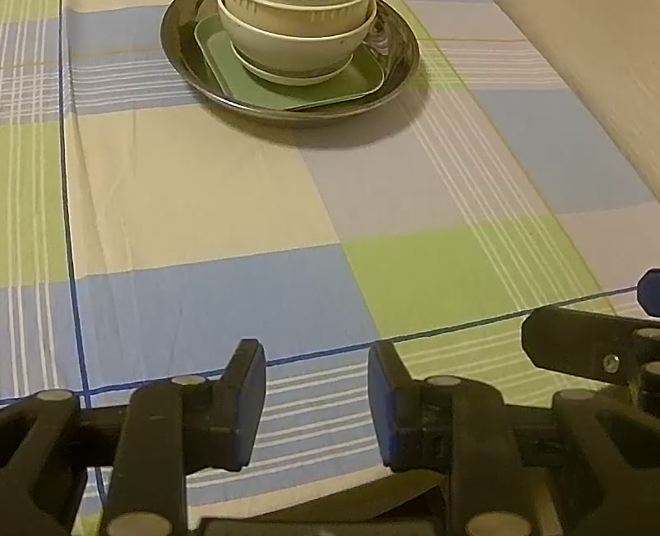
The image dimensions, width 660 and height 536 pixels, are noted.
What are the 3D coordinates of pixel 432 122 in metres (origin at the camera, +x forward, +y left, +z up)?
(0.491, -0.085, 0.119)

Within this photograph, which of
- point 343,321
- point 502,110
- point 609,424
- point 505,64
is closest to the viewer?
point 609,424

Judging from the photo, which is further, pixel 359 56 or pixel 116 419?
pixel 359 56

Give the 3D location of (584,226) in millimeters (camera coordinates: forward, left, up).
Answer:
(454, -201, 29)

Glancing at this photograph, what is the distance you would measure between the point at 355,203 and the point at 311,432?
0.17m

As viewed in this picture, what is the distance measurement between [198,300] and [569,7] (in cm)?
45.9

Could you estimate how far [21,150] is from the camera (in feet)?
1.32

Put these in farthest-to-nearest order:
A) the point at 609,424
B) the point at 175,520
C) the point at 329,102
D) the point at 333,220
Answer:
1. the point at 329,102
2. the point at 333,220
3. the point at 609,424
4. the point at 175,520

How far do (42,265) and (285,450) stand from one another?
188mm

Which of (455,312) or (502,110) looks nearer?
(455,312)

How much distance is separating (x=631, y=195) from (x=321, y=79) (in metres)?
0.28

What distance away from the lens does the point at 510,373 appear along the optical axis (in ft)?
1.21

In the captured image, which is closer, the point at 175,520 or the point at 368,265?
the point at 175,520

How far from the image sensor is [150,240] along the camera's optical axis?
0.38m

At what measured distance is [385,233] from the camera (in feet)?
1.37

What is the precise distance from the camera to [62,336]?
334mm

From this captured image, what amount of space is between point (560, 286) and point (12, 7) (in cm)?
54.2

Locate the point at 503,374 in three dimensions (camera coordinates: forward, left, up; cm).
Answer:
(36.8, -10.7, -6.7)

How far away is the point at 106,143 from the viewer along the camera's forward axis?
421 mm

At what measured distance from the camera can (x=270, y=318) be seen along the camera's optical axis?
0.36 m

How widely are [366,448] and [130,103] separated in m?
0.31

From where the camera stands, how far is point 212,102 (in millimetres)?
462

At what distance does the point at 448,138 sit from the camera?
483 mm
